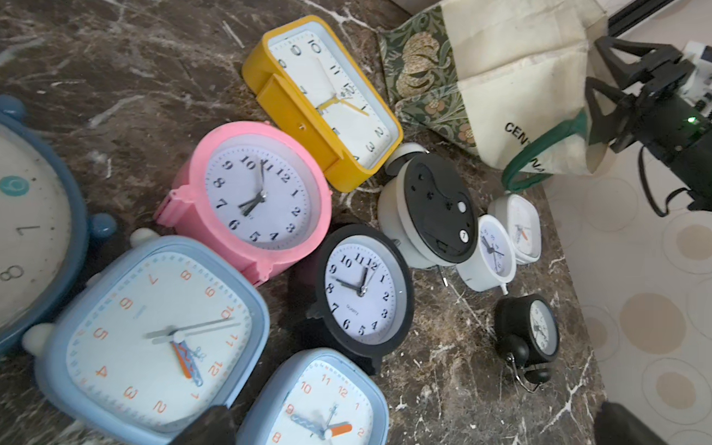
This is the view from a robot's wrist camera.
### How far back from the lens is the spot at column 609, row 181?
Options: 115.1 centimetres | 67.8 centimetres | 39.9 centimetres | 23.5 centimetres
67.8 centimetres

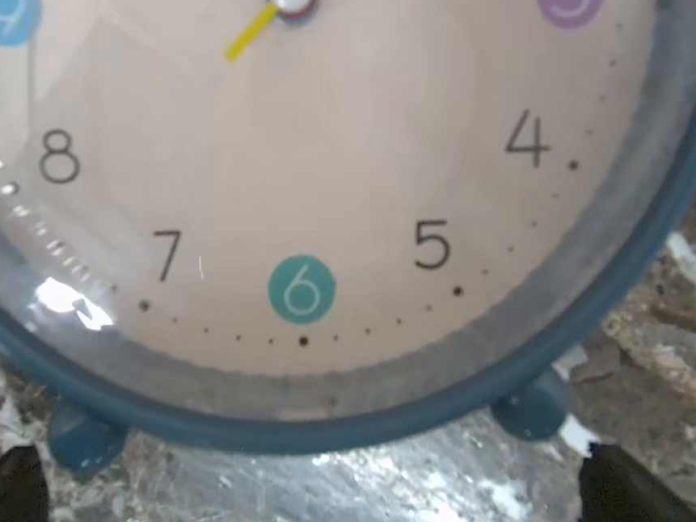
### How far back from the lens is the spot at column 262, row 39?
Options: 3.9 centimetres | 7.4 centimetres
7.4 centimetres

